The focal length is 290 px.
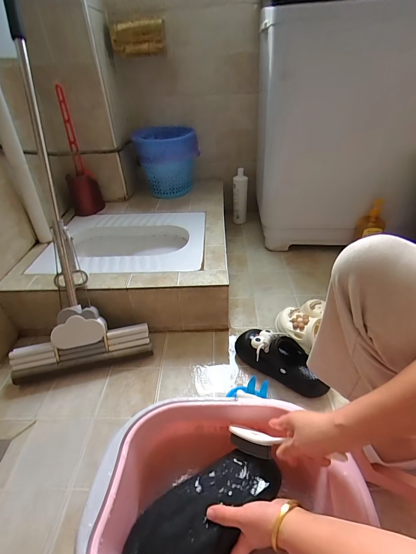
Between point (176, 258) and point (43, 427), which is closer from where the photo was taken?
point (43, 427)

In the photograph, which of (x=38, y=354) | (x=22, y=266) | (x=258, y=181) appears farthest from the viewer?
(x=258, y=181)

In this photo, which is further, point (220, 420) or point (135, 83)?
point (135, 83)

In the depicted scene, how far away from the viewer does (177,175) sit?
1378 millimetres

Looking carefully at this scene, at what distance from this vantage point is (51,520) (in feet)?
1.920

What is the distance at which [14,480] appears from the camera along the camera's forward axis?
635 millimetres

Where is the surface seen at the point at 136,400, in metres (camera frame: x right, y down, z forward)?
(-0.188, 0.328, 0.775)

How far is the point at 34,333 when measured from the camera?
97.4 centimetres

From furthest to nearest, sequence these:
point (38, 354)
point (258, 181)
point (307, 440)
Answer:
point (258, 181) → point (38, 354) → point (307, 440)

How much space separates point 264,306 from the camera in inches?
40.92

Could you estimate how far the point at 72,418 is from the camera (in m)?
0.733

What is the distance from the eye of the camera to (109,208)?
4.406 ft

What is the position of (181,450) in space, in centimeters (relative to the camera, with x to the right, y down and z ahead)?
(-5.3, 34.3, 57.8)

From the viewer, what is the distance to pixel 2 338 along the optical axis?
894mm

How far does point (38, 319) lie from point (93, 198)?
638 millimetres

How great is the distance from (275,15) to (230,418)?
3.590 feet

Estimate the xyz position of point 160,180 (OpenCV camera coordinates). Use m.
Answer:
(-0.222, -0.454, 1.373)

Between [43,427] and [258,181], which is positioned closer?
[43,427]

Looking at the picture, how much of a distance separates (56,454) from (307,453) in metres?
0.583

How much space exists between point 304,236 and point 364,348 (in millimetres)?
852

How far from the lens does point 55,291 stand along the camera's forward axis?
34.04 inches

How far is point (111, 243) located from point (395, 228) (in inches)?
43.64

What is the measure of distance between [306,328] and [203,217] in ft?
2.030
